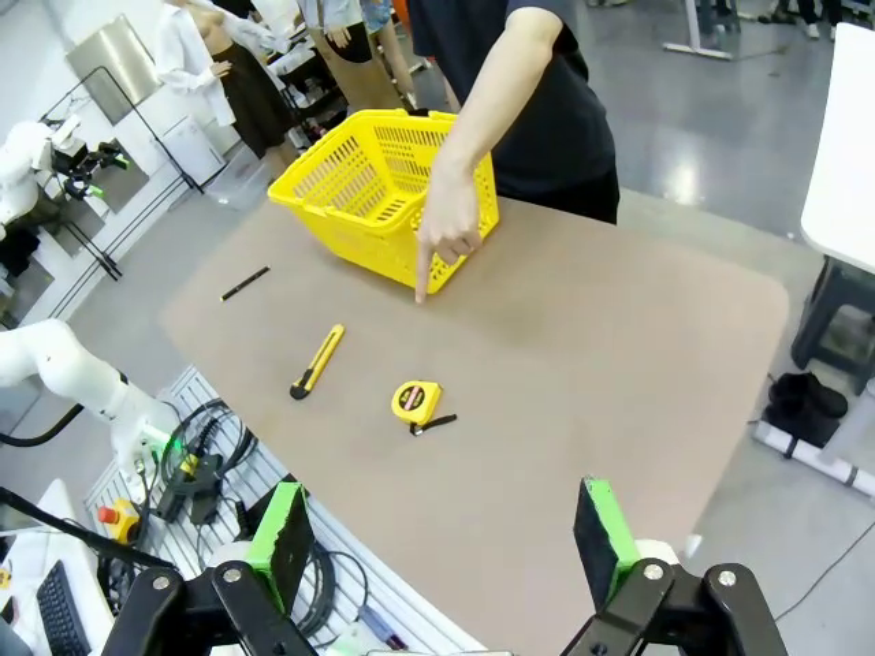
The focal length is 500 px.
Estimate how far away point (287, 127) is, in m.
2.314
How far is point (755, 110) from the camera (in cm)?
213.0
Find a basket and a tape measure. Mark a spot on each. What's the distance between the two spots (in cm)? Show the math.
Basket: at (357, 187), depth ≈ 94.0 cm
Tape measure: at (414, 402), depth ≈ 66.2 cm
Offset in the image plane ≈ 40.5 cm
Depth offset = 94.0 - 66.2 = 27.8 cm
Total distance = √(offset in the image plane² + depth offset²) = √(40.5² + 27.8²) = 49.1 cm
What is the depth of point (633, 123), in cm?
238.1
